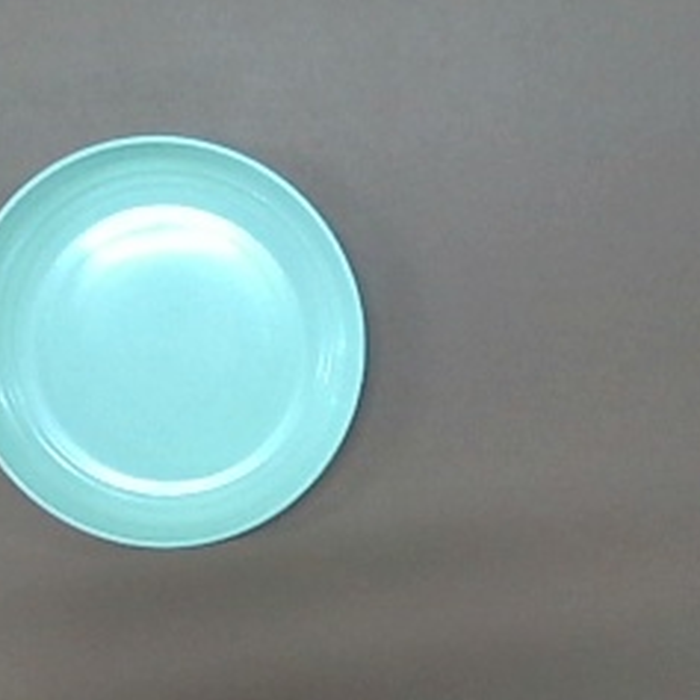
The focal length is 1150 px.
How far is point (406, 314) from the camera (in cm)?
56.9
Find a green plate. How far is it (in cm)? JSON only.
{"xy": [160, 341], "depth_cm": 56.8}
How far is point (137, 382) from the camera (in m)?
0.57
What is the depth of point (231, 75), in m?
0.55
